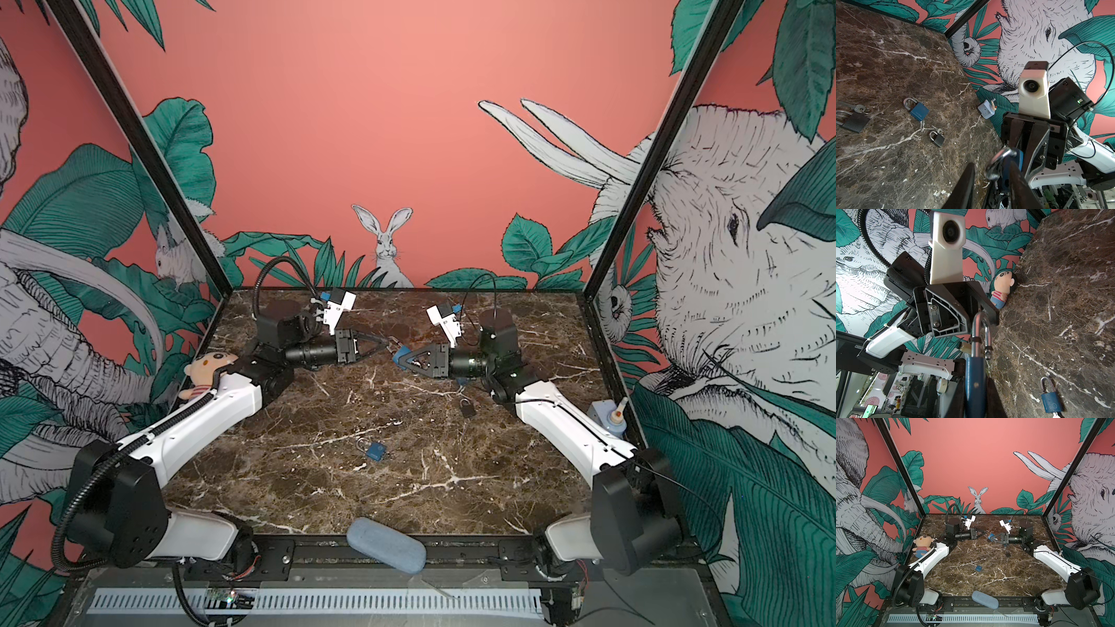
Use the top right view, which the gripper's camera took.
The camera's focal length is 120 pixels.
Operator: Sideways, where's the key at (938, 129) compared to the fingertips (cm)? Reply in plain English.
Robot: The left/right displacement of the key at (938, 129) relative to the tool tip is 16.9cm left.
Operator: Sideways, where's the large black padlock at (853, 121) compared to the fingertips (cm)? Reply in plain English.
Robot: The left/right displacement of the large black padlock at (853, 121) relative to the tool tip is 26.6cm left.
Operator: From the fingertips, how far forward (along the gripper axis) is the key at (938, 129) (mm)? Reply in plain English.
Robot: The approach depth from the fingertips to the key at (938, 129) is about 251mm.
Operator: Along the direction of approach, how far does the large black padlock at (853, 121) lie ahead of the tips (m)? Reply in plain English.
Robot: Along the tool axis, the large black padlock at (853, 121) sits beyond the tool tip by 0.131m.
